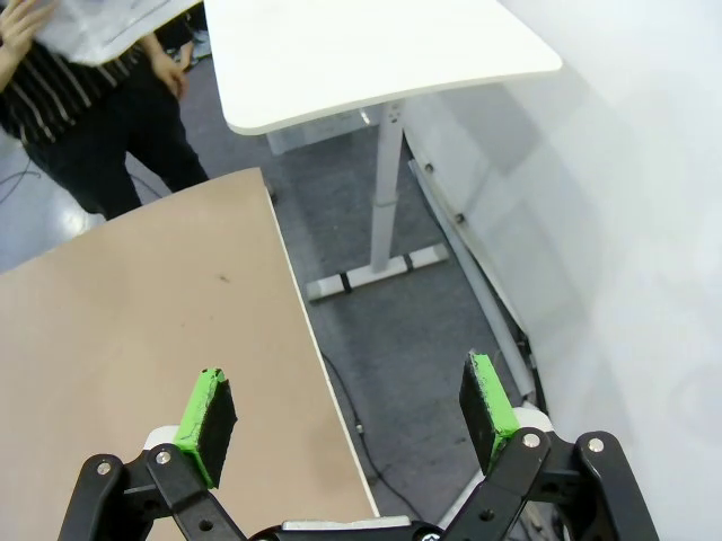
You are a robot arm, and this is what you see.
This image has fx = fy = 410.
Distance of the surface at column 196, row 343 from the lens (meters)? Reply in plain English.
From the viewpoint of this photo, the surface at column 196, row 343 is 0.406 meters away.
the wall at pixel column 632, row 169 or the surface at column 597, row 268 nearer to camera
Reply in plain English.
When the wall at pixel column 632, row 169 and the surface at column 597, row 268 are compared by distance to the camera, the closer is the wall at pixel column 632, row 169.
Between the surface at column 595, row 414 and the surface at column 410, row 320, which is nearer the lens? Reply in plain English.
Measured from the camera, the closer of the surface at column 410, row 320 and the surface at column 595, row 414 is the surface at column 595, row 414.
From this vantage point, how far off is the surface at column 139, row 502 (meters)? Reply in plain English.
The depth of the surface at column 139, row 502 is 0.082 meters.
